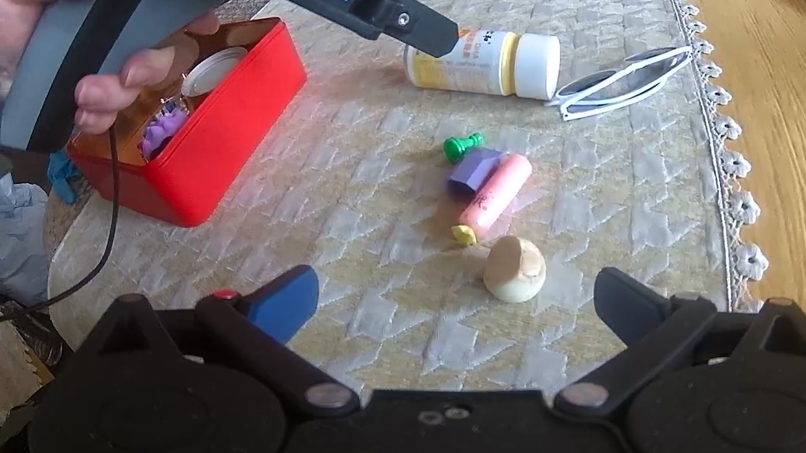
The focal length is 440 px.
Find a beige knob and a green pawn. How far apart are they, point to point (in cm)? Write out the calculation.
Beige knob: at (515, 270), depth ≈ 18.7 cm
Green pawn: at (462, 144), depth ≈ 26.4 cm
Gap in the image plane ≈ 6.3 cm
Depth gap = 26.4 − 18.7 = 7.7 cm
Straight-line distance = √(gap in the image plane² + depth gap²) = √(6.3² + 7.7²) = 9.9 cm
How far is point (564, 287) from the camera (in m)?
0.20
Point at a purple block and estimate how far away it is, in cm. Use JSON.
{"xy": [474, 170], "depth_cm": 24.2}
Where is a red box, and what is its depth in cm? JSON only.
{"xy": [193, 127], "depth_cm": 25.4}
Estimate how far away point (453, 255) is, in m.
0.23
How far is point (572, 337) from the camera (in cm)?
18.4
